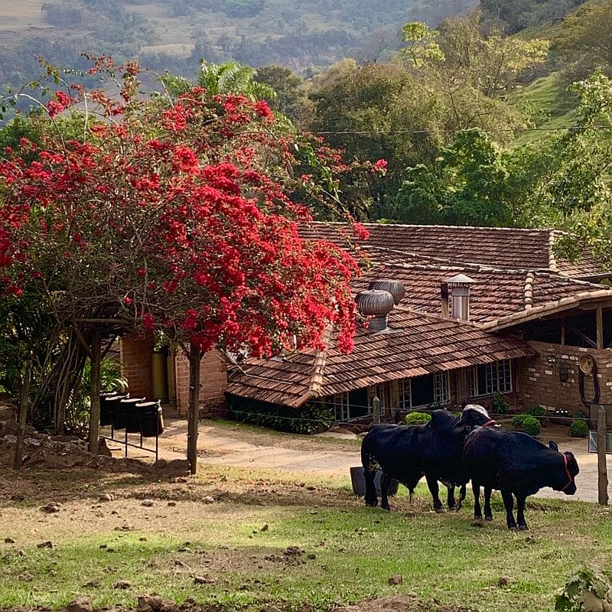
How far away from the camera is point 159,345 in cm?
1928

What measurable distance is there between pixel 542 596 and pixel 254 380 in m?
17.7

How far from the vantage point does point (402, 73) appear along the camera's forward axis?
62812mm

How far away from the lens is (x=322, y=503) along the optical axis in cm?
1506

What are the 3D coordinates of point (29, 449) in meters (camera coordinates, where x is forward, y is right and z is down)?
(17.53, -4.51, 2.34)

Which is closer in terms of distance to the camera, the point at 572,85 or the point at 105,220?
the point at 105,220

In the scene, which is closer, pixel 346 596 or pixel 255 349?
pixel 346 596

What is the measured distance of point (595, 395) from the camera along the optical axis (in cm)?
2767

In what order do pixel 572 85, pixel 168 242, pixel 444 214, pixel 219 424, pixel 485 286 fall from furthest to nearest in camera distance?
1. pixel 444 214
2. pixel 485 286
3. pixel 219 424
4. pixel 572 85
5. pixel 168 242

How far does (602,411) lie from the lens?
16.3 metres

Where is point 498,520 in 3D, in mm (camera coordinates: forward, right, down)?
(13859, 2481, 2767)

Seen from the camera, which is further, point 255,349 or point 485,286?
point 485,286

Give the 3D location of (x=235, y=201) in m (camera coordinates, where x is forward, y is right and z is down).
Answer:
(14.83, -0.98, -1.44)

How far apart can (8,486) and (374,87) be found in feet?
161

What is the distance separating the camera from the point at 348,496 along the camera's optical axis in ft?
52.1

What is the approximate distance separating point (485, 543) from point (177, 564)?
374 centimetres

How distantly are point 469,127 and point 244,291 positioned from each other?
4964 centimetres

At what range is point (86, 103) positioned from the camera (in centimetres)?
1734

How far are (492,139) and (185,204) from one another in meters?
48.8

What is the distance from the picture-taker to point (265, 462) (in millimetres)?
20688

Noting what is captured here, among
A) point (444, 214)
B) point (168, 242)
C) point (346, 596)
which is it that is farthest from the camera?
point (444, 214)

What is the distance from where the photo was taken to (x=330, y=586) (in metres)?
9.35

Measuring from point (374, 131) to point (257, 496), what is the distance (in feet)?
147
